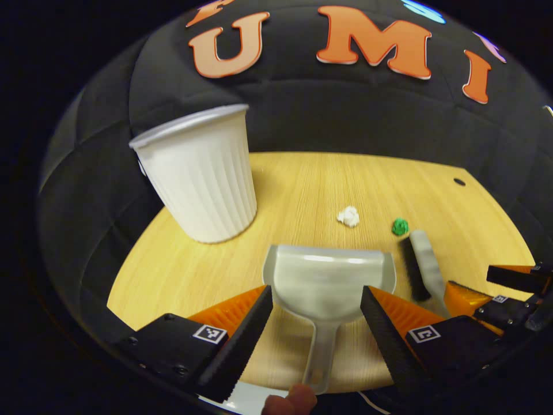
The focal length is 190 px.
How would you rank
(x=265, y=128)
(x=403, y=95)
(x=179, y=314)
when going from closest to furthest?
(x=179, y=314) → (x=403, y=95) → (x=265, y=128)

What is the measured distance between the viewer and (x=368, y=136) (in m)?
0.46

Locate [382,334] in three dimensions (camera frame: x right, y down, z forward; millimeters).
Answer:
(58, 88, 69)

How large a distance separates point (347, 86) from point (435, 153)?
0.40 metres

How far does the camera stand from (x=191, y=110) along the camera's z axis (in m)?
0.46

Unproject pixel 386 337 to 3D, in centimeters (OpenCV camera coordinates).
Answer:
(5.6, 8.4, 6.3)

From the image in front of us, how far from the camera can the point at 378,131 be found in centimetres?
43.0

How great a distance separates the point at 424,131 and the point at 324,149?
0.34 meters

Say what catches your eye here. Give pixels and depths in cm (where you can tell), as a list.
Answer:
- white ribbed bin (201, 176)
- wooden desktop (301, 185)
- white paper wad (349, 216)
- pale grey dustpan (325, 279)
- small broom (423, 268)
- green scrap (400, 226): 26.0 cm

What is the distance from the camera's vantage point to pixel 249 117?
1.576 feet

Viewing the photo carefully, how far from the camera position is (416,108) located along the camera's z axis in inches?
12.83

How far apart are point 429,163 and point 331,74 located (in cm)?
47.5

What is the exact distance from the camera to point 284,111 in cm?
45.0

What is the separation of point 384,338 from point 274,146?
1.907 ft

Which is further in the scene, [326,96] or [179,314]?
[326,96]

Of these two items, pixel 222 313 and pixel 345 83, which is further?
pixel 345 83

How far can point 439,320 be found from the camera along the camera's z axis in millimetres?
52

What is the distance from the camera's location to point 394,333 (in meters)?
0.06
